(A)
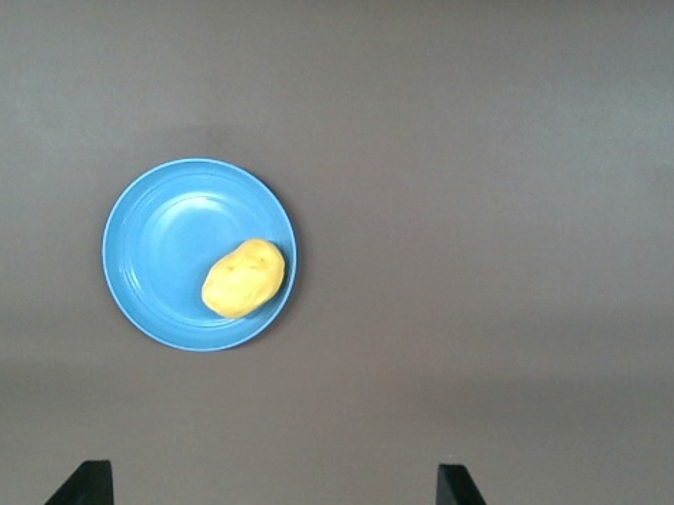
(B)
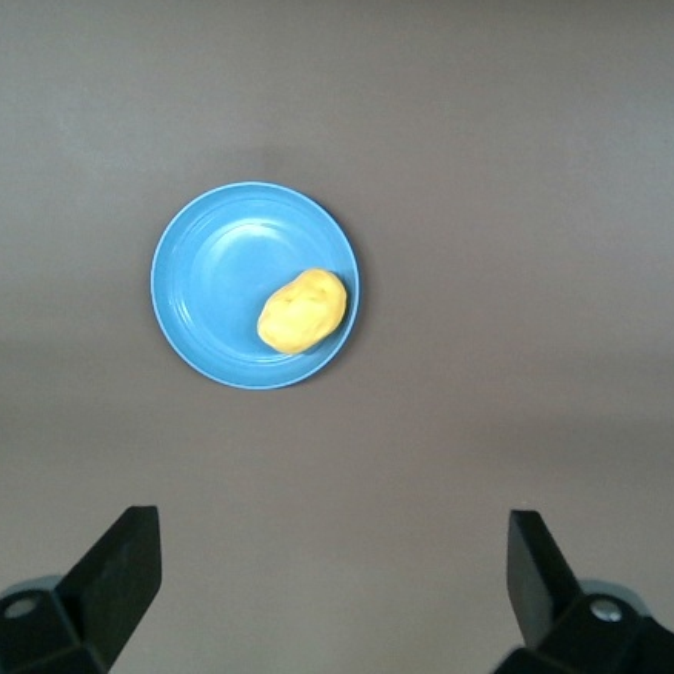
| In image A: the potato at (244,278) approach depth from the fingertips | 38.1 centimetres |
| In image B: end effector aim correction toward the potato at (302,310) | 5.5 centimetres left, 1.3 centimetres up |
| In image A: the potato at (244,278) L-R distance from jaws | 5.7 centimetres left |
